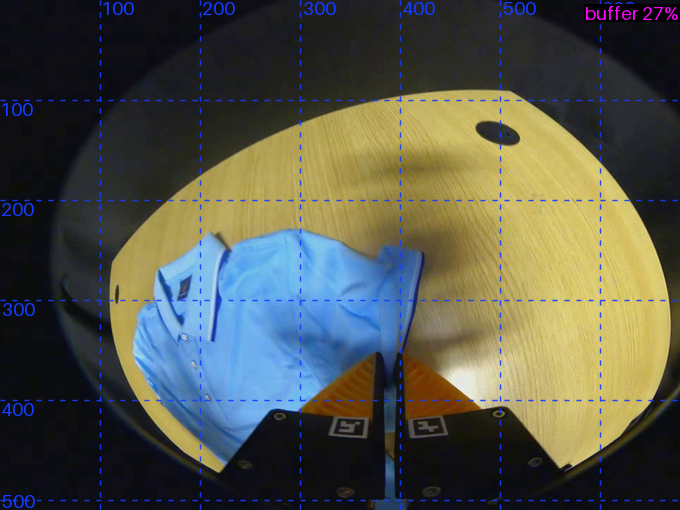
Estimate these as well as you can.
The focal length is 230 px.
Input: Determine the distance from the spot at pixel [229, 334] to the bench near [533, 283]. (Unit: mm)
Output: 263 mm
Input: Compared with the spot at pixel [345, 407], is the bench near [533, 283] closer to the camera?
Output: No
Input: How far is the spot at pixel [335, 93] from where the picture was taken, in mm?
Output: 226 mm
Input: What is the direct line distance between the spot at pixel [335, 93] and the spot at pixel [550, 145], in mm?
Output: 276 mm
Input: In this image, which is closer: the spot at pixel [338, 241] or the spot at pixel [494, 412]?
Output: The spot at pixel [494, 412]
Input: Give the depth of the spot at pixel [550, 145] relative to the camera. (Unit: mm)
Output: 145 mm
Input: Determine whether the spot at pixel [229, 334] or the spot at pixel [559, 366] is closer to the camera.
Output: The spot at pixel [559, 366]
